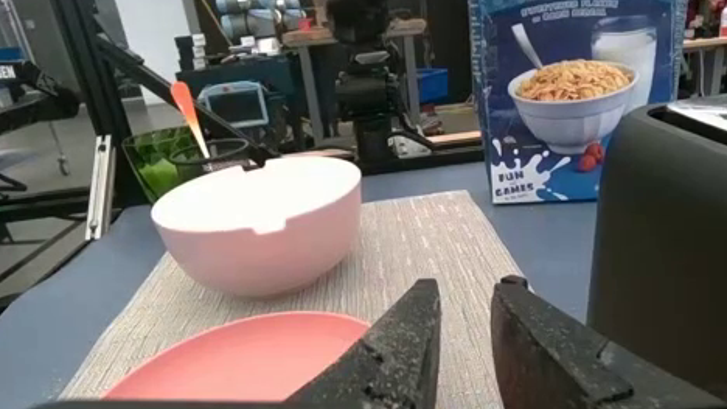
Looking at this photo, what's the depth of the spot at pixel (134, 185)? It's about 75.5 cm away.
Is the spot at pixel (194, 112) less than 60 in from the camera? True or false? true
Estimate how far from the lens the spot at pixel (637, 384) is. The camera is 5.7 cm from the spot at pixel (637, 384).
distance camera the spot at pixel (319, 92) It's about 286.4 cm away.
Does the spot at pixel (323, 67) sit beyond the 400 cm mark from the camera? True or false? false
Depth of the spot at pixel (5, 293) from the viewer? 284.7 cm from the camera.
